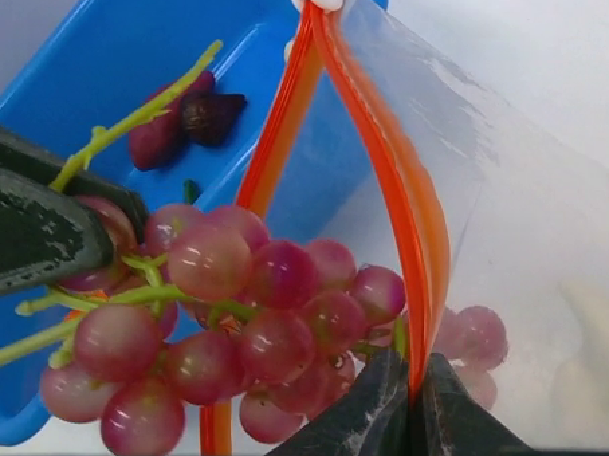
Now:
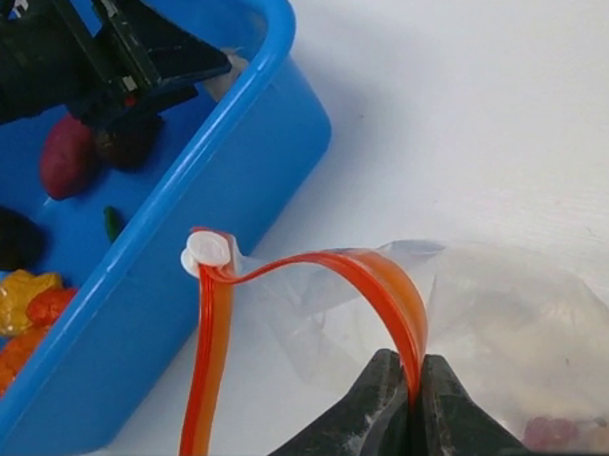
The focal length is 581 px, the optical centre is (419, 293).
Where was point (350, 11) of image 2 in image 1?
[437, 1]
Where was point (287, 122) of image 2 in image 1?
hidden
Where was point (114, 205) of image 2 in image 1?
[193, 179]
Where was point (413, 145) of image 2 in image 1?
[491, 132]
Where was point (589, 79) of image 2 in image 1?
out of view
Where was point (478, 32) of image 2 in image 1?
[565, 24]
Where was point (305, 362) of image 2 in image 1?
hidden
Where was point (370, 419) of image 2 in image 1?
on the gripper
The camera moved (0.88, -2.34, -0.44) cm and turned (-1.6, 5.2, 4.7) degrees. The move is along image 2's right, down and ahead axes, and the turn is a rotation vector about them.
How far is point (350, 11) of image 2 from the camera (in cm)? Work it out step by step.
Same point in image 1: (437, 1)
Lens distortion: small
Without the rotation = (437, 1) rotated by (1.6, -5.2, -4.7) degrees = (359, -19)
Shift in y = -19 - 11 = -30 px
Pixels from centre = -19 - 293 = -312 px
Depth = (focal length * move down - pixels from centre * move ahead) / shift = (581 * (-2.34) - (-312) * (-0.44)) / (-30) = (-1359.54 - 137.28) / (-30) = -1496.82 / (-30) = 49.9 cm
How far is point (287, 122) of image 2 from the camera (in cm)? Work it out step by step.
Same point in image 1: hidden, so can't triangulate
Estimated depth ≈ 39.8 cm
